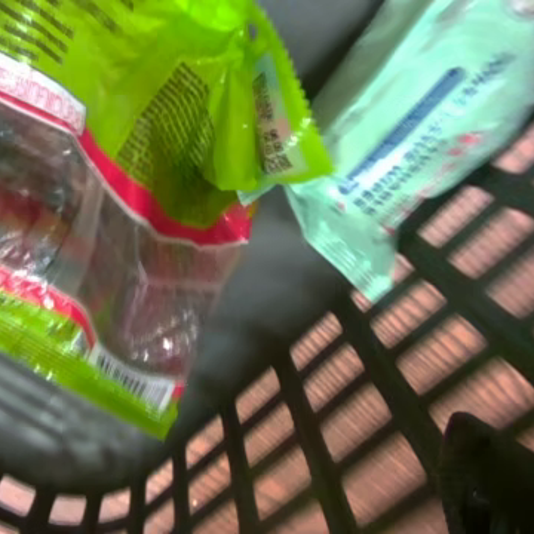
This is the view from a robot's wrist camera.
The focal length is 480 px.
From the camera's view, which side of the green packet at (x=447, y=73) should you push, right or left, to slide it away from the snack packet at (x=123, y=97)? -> left
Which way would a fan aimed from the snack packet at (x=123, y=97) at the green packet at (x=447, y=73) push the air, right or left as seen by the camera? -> right
